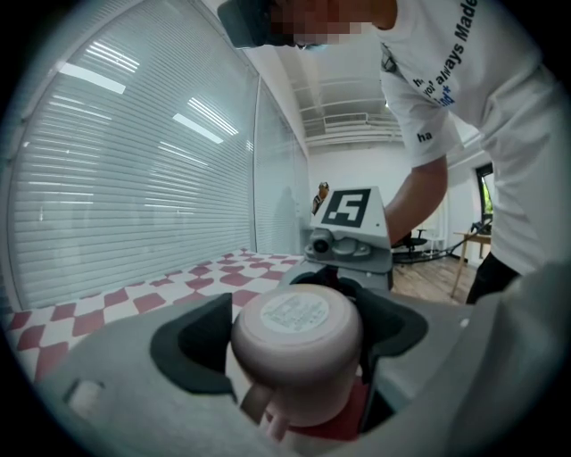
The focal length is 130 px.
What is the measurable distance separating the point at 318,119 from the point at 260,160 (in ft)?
9.04

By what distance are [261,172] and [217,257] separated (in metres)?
0.78

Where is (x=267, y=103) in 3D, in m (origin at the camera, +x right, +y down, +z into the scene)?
(-0.245, -1.331, 1.133)

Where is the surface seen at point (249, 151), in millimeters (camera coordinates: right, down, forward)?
(-301, -566, 897)

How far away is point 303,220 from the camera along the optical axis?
8.178 ft

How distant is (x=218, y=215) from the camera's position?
2.101 feet

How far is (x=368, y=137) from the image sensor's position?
8.348ft

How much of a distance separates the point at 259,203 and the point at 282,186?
581 millimetres

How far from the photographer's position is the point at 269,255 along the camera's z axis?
0.67 meters

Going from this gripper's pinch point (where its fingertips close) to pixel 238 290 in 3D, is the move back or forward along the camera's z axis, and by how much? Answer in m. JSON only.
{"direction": "forward", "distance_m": 0.191}

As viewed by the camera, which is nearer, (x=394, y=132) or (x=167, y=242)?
(x=167, y=242)

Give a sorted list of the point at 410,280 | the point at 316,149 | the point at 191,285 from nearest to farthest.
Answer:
1. the point at 191,285
2. the point at 410,280
3. the point at 316,149

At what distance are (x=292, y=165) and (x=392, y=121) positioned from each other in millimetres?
2814

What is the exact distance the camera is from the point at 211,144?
57.6 cm

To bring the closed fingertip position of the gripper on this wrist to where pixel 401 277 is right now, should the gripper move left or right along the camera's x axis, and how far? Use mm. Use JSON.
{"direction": "right", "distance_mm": 1853}

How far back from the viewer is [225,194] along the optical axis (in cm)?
69.2

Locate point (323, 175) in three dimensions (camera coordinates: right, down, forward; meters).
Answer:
(0.847, -1.324, 3.230)

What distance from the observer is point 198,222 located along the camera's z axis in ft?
1.73

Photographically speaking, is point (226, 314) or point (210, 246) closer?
point (226, 314)

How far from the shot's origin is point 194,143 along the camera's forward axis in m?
0.48

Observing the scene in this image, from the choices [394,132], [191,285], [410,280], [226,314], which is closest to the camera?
[226,314]

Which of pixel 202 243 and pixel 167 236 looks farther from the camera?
pixel 202 243

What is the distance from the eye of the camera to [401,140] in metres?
2.36

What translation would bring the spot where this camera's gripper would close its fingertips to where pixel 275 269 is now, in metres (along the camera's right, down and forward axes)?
(-0.060, 0.095, 0.355)

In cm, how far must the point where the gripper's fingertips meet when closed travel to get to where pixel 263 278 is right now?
30.1

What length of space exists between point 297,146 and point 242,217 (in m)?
2.06

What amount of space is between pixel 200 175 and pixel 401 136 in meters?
4.04
